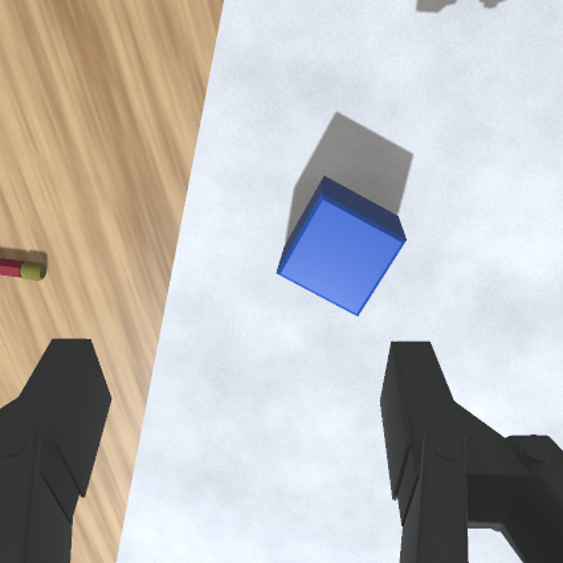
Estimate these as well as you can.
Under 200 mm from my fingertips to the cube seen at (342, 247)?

Yes

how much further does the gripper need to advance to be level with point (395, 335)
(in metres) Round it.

Roughly 0.09 m ahead of the tips.

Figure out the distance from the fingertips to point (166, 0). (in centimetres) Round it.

About 16 cm straight-line.

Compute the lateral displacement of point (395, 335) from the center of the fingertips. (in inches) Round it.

Just about 2 in right.

